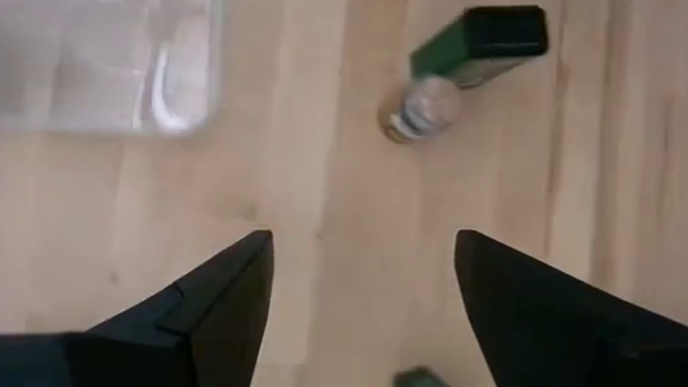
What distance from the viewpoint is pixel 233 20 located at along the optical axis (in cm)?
29.7

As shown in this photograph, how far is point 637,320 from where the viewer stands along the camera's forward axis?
2.52 inches

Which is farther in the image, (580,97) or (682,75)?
(682,75)

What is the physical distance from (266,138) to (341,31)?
0.328 feet

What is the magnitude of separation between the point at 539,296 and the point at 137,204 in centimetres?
26.6

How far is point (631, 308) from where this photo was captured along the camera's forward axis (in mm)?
68

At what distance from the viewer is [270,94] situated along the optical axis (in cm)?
30.3

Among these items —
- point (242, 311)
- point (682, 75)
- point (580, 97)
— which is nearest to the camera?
point (242, 311)

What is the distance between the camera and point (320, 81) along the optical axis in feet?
1.026

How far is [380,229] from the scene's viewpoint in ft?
1.055

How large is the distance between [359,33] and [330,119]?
0.232ft

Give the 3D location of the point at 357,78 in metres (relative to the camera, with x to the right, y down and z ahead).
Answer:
(0.010, -0.087, 0.320)

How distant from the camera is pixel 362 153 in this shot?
0.320 m

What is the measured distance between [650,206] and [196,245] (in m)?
0.386

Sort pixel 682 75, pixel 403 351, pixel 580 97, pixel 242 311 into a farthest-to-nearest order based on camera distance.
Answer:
pixel 682 75, pixel 580 97, pixel 403 351, pixel 242 311

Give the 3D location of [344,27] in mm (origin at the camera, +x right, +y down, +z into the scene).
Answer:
(0, -125, 319)

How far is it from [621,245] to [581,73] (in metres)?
0.152

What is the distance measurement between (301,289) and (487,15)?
8.51 inches

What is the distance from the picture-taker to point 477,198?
344 mm

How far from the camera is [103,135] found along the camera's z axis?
0.894ft

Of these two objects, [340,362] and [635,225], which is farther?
[635,225]

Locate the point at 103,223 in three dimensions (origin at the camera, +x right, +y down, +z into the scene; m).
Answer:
(-0.157, 0.020, 0.271)

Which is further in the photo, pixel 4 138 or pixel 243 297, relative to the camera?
pixel 4 138
